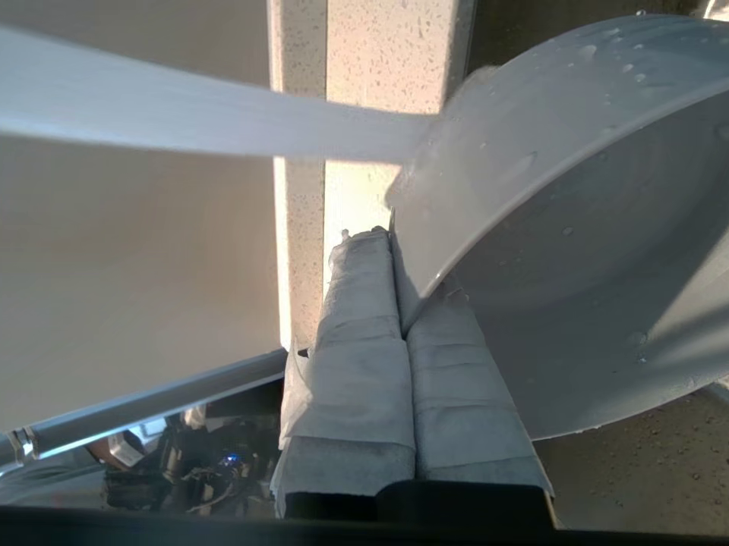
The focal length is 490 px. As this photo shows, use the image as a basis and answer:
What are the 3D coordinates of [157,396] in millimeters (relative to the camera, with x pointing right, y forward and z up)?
(-239, 553, -143)

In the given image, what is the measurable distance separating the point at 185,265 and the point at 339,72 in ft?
0.788

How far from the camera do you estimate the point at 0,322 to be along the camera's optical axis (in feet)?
1.328

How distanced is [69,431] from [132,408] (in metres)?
0.066

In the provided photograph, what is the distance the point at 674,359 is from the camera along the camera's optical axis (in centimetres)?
18.1

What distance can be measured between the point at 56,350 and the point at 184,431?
0.298 metres

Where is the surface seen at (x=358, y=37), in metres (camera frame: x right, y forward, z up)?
(-0.004, 0.339, 0.164)

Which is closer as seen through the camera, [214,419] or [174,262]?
[174,262]

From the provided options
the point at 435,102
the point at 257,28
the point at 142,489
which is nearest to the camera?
the point at 435,102

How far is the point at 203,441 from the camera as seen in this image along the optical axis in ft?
2.289

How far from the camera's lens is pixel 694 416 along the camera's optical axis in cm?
37.2

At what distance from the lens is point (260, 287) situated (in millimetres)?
542

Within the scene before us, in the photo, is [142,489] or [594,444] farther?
[142,489]

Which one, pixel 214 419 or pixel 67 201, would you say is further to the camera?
pixel 214 419

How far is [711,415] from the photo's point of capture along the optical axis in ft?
1.216

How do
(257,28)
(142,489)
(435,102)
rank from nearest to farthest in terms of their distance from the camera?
(435,102), (257,28), (142,489)

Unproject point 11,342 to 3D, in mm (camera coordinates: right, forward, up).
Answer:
(-314, 418, -62)

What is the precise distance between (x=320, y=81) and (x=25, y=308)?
31.9cm

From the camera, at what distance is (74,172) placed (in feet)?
1.254

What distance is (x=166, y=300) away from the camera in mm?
486

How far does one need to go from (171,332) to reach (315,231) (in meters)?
0.190

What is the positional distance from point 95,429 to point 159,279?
0.202m

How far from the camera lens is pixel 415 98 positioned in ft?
1.040
